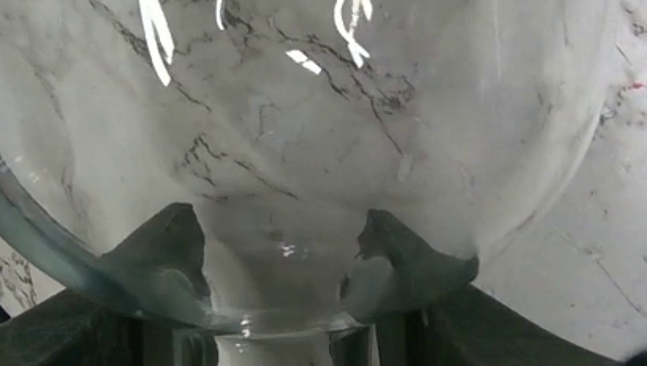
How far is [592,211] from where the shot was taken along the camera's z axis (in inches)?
5.68

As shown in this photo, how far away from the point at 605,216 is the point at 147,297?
0.094m

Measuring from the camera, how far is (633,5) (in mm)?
131

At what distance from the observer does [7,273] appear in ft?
0.574

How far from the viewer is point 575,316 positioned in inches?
5.96

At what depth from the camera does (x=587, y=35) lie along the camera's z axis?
0.428 ft

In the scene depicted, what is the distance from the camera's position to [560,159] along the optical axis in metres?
0.137

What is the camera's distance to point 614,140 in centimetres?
13.9

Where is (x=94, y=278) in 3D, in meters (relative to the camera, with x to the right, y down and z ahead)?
(-0.035, 0.014, 0.105)

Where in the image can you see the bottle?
(266, 43)

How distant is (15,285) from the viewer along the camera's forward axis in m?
0.176

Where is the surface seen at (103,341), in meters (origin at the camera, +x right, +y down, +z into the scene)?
(-0.028, 0.020, 0.087)
